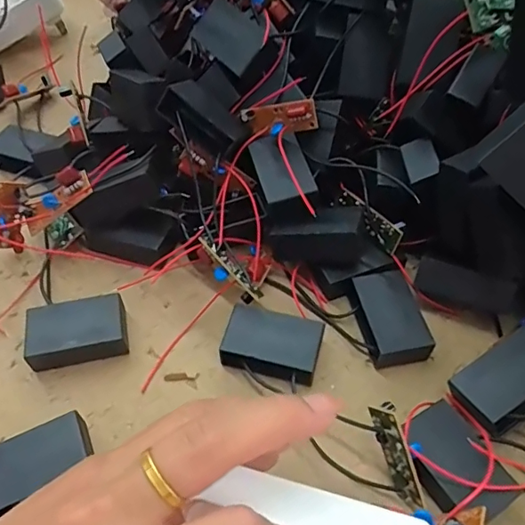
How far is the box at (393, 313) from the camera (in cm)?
26.5
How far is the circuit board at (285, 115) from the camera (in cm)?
28.6
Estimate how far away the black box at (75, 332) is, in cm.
26.2
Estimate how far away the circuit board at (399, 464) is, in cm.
21.1
